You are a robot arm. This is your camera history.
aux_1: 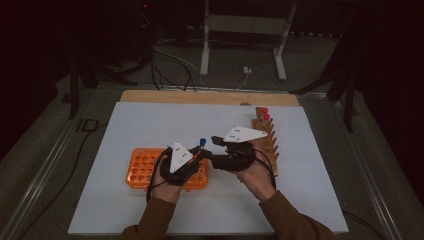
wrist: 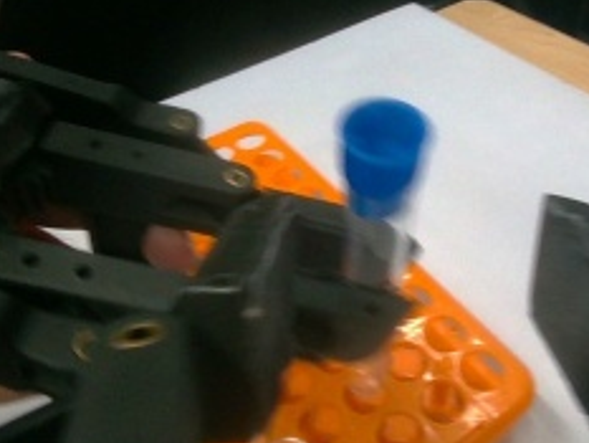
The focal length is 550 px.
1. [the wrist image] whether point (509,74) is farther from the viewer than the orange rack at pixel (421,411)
yep
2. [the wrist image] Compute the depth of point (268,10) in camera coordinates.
approximately 109.1 centimetres
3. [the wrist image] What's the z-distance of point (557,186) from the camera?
approximately 35.8 centimetres
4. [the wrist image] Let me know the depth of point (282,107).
approximately 46.2 centimetres
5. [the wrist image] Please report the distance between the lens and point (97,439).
approximately 5.5 centimetres
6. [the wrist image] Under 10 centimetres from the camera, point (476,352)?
nope
